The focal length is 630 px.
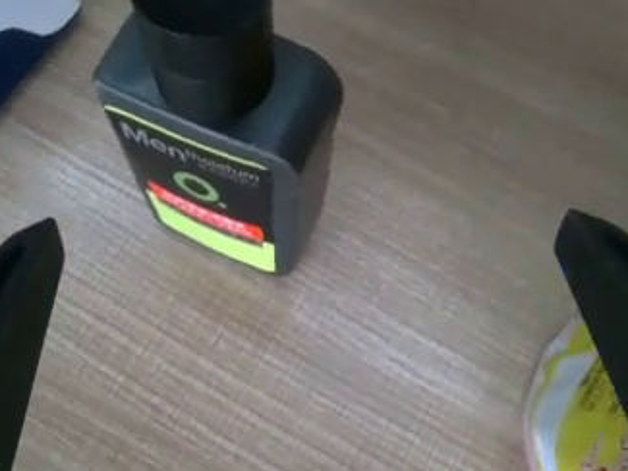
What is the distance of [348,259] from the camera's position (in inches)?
10.37

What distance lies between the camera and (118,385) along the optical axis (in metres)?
0.237

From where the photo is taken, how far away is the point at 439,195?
277mm

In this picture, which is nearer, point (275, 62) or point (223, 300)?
point (275, 62)

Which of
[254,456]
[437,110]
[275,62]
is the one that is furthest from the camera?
[437,110]

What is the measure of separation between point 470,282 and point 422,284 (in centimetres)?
2.0

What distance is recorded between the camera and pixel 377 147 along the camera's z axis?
283 mm

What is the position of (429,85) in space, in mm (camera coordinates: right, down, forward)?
(51, -67, 295)

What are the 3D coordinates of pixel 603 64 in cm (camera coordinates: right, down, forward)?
(13.0, -7.7, 30.3)

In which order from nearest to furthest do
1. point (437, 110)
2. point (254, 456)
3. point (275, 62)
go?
point (275, 62), point (254, 456), point (437, 110)

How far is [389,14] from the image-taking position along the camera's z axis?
30.6cm

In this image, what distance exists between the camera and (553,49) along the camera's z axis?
0.999 feet

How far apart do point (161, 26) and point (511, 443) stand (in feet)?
0.635

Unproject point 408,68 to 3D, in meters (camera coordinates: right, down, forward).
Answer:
(0.042, -0.076, 0.298)

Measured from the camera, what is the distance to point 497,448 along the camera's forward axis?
9.45 inches

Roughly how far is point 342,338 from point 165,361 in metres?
0.070

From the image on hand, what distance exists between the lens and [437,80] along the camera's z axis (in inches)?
11.67

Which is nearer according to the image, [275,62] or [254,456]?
[275,62]

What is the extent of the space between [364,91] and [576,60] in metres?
0.098

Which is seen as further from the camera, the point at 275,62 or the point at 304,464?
the point at 304,464

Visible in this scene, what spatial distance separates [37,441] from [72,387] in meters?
0.023

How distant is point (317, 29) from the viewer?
0.301 m

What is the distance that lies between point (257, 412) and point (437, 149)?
137 millimetres
